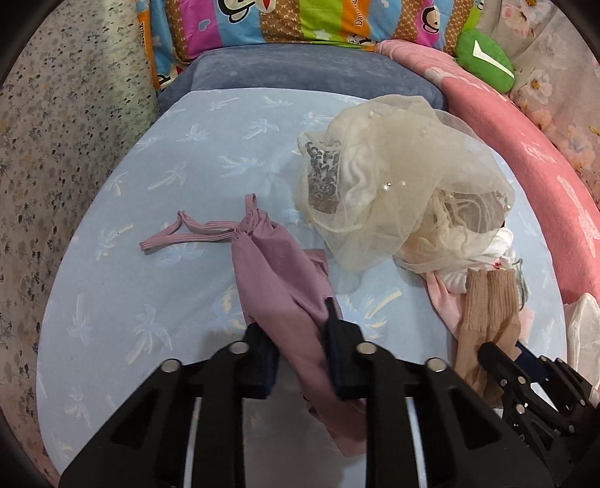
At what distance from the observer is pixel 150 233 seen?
0.580 ft

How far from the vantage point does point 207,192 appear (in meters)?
0.204

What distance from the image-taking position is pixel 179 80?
52.7cm

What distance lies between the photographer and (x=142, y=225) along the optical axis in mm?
180

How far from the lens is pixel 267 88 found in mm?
333

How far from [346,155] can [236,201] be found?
0.112 metres

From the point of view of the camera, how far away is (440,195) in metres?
0.133

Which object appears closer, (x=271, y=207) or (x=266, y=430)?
(x=266, y=430)

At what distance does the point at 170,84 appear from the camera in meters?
0.538

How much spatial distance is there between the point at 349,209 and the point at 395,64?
80.6 cm

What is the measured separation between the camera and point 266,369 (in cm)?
7.3

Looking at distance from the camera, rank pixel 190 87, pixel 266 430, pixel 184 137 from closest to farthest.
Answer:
pixel 266 430 < pixel 184 137 < pixel 190 87

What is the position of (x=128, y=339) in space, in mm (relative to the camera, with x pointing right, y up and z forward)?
(-138, -73, 129)

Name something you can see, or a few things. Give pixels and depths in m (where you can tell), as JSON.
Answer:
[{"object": "stockings", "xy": [484, 312], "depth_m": 0.127}, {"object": "mauve cloth pouch", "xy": [278, 278]}, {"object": "light blue table", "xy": [124, 285], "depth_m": 0.150}]

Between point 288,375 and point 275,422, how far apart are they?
3.5cm

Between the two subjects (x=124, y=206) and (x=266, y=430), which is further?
(x=124, y=206)

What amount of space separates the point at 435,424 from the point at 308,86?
537 mm

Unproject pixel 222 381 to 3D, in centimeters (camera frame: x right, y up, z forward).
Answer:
(-2.6, -4.2, 6.0)
